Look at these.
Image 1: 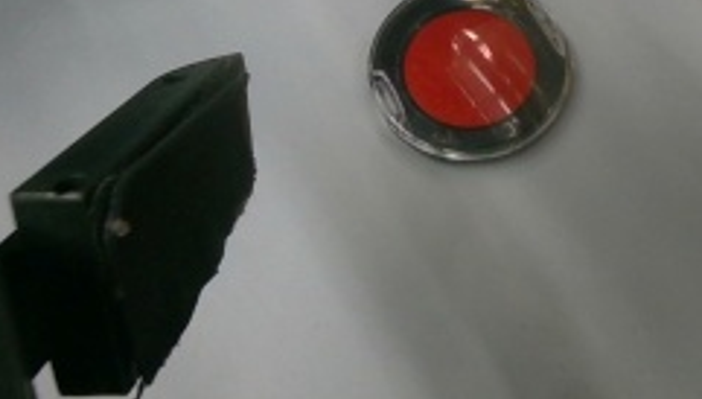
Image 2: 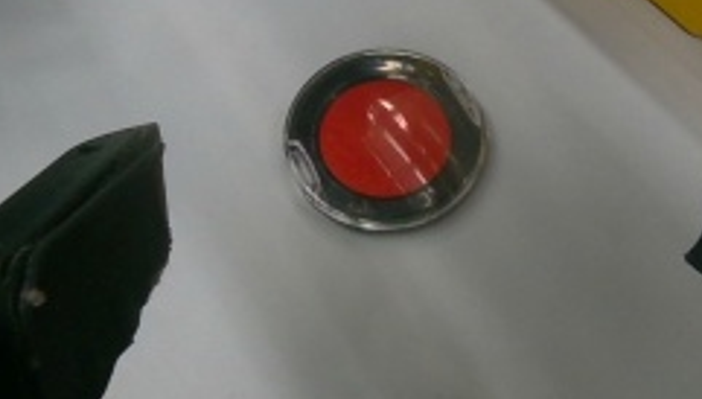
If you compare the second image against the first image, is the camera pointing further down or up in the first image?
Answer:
Down.
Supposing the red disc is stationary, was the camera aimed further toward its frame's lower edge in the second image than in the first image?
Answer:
No.
